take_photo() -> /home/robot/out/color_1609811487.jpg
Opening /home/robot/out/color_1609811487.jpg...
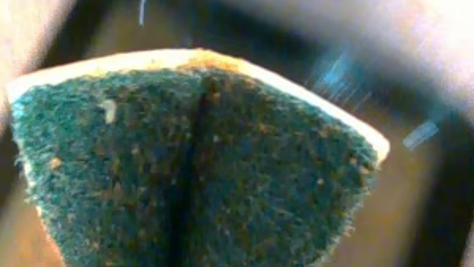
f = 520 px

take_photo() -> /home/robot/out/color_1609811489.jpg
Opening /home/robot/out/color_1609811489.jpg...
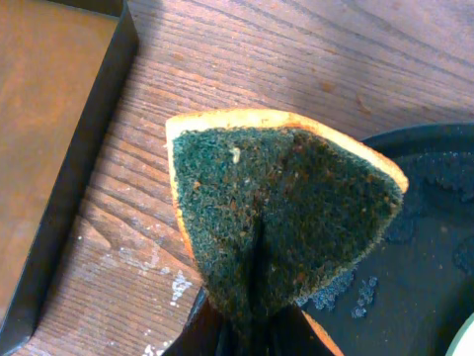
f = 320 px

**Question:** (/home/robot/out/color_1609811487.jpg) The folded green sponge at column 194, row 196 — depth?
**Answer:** Relative to the camera, the folded green sponge at column 194, row 196 sits at a depth of 2.9 inches.

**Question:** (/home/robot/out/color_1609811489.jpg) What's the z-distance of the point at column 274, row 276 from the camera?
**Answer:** The estimated depth of the point at column 274, row 276 from the camera is 2.9 inches.

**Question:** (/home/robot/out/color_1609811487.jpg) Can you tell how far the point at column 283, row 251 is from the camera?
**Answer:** From where the picture was taken, the point at column 283, row 251 is about 2.9 inches away.

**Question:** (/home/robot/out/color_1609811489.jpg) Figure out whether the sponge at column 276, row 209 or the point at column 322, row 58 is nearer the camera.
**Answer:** Of the sponge at column 276, row 209 and the point at column 322, row 58, the one nearer the lens is the sponge at column 276, row 209.

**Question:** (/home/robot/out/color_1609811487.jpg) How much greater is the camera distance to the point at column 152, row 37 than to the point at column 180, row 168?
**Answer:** The front-to-back separation from the point at column 180, row 168 back to the point at column 152, row 37 is 6.7 inches.

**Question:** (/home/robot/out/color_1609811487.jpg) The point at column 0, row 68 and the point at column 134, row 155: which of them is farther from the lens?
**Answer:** As for the point at column 0, row 68 and the point at column 134, row 155, the farther away is the point at column 0, row 68.

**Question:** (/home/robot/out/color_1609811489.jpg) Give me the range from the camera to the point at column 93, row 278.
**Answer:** Looking through the camera, the point at column 93, row 278 is about 8.9 inches away.

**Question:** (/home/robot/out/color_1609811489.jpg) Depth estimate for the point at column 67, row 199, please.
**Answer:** The distance from the camera to the point at column 67, row 199 is 8.5 inches.

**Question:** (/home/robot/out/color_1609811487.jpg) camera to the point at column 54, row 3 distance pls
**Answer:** The range from the camera to the point at column 54, row 3 is 9.5 inches.

